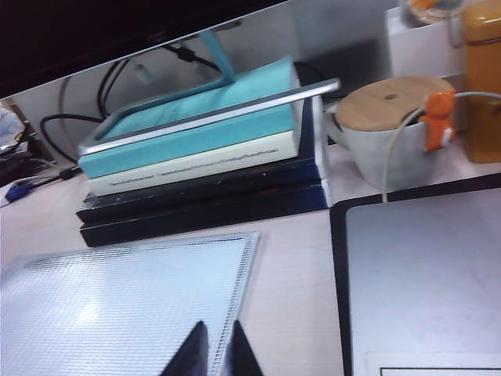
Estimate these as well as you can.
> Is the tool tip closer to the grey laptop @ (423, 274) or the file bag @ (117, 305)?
The grey laptop
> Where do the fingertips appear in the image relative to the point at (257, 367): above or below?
Above
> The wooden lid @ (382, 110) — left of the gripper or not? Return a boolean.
False
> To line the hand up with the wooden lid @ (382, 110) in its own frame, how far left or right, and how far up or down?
Right 118mm / down 27mm
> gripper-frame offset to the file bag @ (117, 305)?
Left 121mm / down 183mm / forward 159mm
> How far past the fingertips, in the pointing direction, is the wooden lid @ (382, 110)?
Approx. 249mm
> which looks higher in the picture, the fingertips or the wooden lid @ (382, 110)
The wooden lid @ (382, 110)
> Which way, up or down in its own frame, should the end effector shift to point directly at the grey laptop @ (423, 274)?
Down
